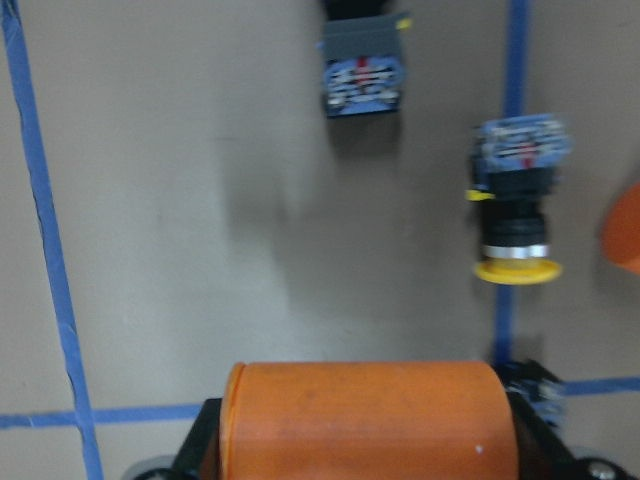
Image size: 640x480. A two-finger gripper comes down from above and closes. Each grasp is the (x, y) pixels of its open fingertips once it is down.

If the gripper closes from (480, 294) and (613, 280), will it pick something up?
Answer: No

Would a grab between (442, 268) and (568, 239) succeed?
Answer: Yes

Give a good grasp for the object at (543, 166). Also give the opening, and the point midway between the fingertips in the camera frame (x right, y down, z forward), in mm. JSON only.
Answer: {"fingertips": [[442, 195], [552, 214]], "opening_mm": 57, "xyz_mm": [88, -19, 233]}

